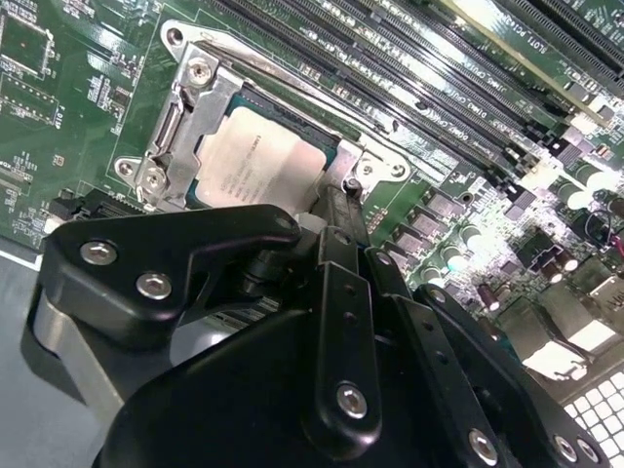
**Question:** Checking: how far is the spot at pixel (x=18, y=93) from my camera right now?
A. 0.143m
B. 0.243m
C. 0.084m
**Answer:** A

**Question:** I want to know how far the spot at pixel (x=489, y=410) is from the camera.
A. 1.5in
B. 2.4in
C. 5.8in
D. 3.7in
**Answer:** D

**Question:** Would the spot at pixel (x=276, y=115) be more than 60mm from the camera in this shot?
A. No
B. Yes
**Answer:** B

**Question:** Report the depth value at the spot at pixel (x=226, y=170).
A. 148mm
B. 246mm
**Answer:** A

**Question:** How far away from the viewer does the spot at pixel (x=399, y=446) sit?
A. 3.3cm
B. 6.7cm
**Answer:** B

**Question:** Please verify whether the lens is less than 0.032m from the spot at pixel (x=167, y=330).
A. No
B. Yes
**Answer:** A

